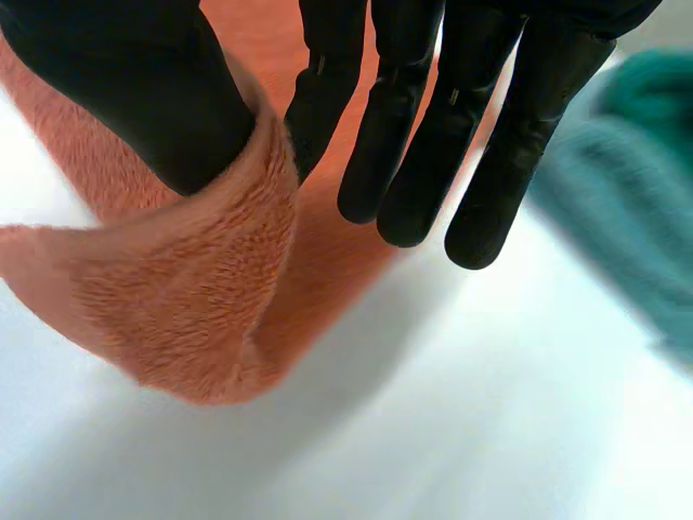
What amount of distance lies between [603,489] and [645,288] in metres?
0.131

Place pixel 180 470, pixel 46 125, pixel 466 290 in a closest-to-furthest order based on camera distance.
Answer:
1. pixel 180 470
2. pixel 46 125
3. pixel 466 290

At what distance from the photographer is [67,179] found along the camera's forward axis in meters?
0.193

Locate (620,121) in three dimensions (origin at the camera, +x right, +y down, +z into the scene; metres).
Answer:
(0.161, -0.078, 0.245)

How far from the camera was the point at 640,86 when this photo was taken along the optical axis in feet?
0.779

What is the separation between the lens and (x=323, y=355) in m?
0.193

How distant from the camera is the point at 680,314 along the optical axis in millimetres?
272

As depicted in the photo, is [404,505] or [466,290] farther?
[466,290]

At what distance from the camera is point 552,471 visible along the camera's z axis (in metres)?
0.213

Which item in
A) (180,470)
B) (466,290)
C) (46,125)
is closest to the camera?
(180,470)

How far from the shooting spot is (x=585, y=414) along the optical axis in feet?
0.777

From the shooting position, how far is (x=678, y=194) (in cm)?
24.3

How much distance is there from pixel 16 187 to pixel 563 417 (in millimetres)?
291

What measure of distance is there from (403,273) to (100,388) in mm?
148

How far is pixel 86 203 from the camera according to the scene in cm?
19.2

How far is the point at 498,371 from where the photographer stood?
228 millimetres

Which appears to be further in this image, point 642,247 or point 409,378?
point 642,247

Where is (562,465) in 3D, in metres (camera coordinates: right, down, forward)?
(0.112, 0.107, 0.216)

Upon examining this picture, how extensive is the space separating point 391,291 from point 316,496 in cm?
10.0

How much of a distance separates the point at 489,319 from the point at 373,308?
75 millimetres

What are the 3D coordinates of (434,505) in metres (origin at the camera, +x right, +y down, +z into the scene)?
(0.040, 0.108, 0.184)

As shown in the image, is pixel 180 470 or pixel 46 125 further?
pixel 46 125

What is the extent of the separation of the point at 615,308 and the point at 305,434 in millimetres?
235
